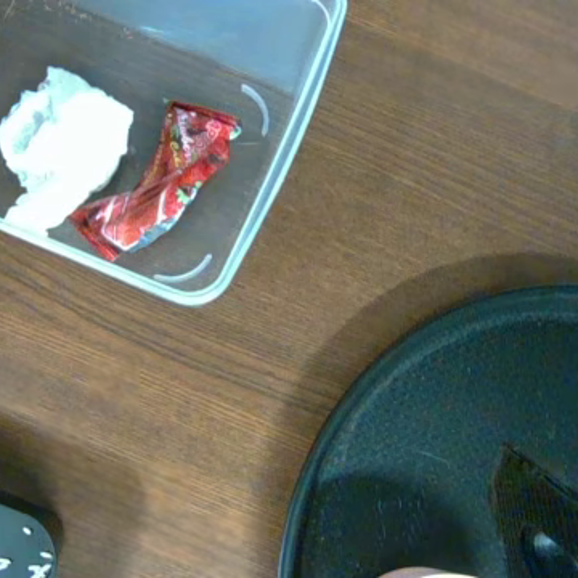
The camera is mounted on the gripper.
lateral correction for the red wrapper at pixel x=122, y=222: left 6.9 centimeters
the red wrapper camera range: 29.8 centimeters
